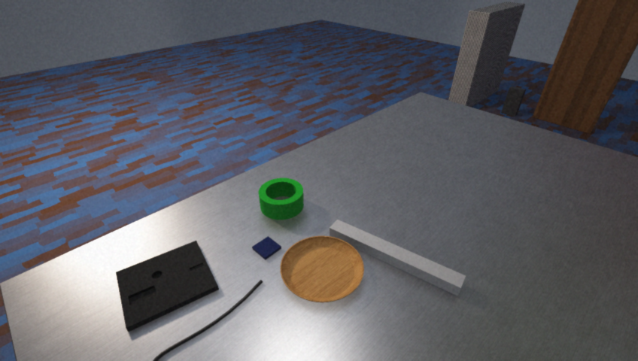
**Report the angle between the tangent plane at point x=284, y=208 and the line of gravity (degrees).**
0

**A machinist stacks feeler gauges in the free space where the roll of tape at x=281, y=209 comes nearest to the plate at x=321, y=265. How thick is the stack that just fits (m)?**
0.095

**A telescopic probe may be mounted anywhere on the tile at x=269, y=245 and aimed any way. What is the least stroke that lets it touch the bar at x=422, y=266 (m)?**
0.114

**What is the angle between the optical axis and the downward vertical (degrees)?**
55

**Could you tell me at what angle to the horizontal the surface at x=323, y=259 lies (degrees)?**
0

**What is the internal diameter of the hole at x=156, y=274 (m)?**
0.019

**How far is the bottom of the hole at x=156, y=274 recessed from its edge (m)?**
0.010

